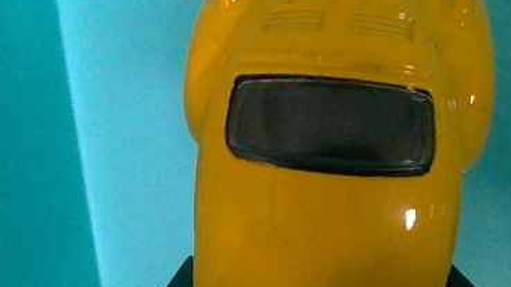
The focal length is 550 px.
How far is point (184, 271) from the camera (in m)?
0.084
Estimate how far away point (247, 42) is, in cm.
7.7
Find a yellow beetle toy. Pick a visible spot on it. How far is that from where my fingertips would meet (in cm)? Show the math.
Where the fingertips would meet: pixel (302, 261), depth ≈ 10.2 cm
Yellow beetle toy: pixel (323, 222), depth ≈ 7.1 cm
Forward = object depth - fingertip depth = 7.1 - 10.2 = -3.1 cm
Right of the fingertips ≈ 0.0 cm
Down from the fingertips ≈ -1.1 cm
Total distance = √(forward² + right² + down²) = √((-3.1)² + 0.0² + (-1.1)²) = 3.3 cm
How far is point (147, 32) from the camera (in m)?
0.188
